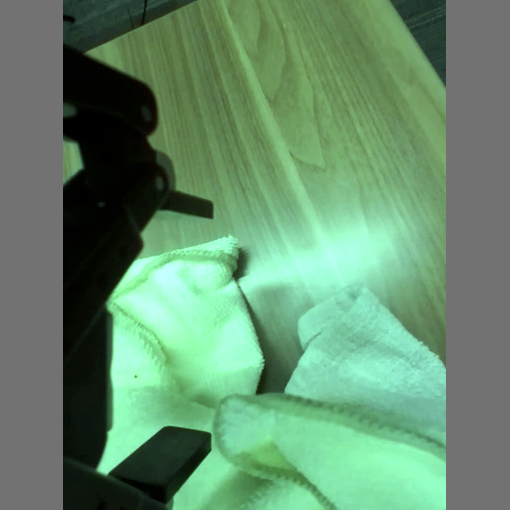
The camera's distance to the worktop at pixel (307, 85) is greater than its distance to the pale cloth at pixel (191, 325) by 5 cm.
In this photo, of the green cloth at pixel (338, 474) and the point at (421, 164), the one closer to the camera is the green cloth at pixel (338, 474).
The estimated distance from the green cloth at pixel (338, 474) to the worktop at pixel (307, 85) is 24 cm.
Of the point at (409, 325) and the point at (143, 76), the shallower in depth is the point at (409, 325).
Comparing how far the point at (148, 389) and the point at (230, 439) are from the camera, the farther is the point at (148, 389).
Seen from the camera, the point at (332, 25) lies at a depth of 28 cm.
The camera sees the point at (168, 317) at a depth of 23 cm.
